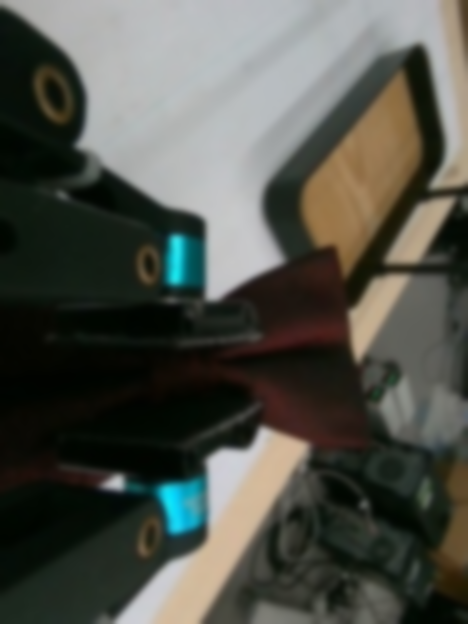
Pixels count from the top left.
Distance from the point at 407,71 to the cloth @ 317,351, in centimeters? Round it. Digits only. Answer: 33
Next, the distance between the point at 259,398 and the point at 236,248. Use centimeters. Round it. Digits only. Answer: 16
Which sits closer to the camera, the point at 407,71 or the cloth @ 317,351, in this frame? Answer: cloth @ 317,351
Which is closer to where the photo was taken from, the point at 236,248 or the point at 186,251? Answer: point at 186,251
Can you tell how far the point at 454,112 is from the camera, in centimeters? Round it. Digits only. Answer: 48
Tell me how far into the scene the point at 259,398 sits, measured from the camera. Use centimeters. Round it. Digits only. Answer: 12
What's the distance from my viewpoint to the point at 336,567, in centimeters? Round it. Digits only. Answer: 174
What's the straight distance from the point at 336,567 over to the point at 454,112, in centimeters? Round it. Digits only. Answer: 173
